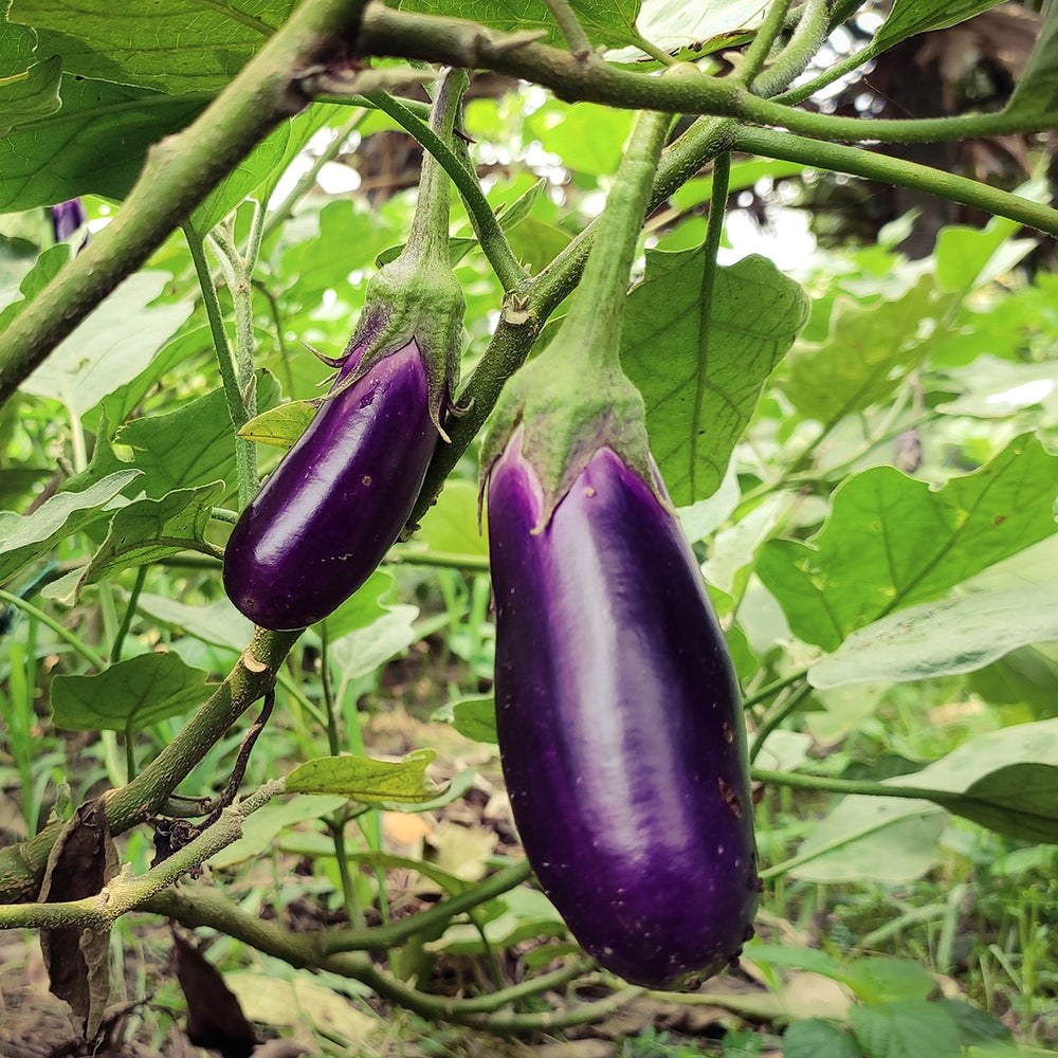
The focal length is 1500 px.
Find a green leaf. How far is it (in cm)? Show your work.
Position in the image: (712, 371)
Edges: (674, 503), (725, 268)
Apparent size = sqrt((725 - 674)^2 + (503 - 268)^2) = 240 px
Physical size ≈ 8.8 cm
Distance from the camera = focal length * physical size / apparent size = 1500 * 8.8 / 240 = 55.0 cm
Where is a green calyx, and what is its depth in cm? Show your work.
Position in the image: (586, 353)
Edges: (539, 528), (675, 68)
Apparent size = sqrt((675 - 539)^2 + (528 - 68)^2) = 480 px
Physical size ≈ 12.2 cm
Distance from the camera = focal length * physical size / apparent size = 1500 * 12.2 / 480 = 38.1 cm
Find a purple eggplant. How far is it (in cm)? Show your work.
Position in the image: (619, 721)
Edges: (522, 433), (678, 983)
Apparent size = sqrt((678 - 522)^2 + (983 - 433)^2) = 572 px
Physical size ≈ 13.4 cm
Distance from the camera = focal length * physical size / apparent size = 1500 * 13.4 / 572 = 35.1 cm
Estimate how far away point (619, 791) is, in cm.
34.3
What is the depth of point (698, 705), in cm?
35.2
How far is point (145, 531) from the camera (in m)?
0.479
